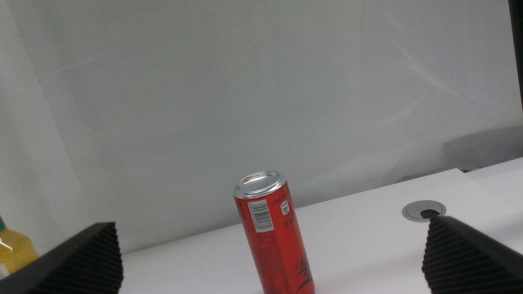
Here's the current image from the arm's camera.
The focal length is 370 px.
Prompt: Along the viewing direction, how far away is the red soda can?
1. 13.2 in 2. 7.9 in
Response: 1

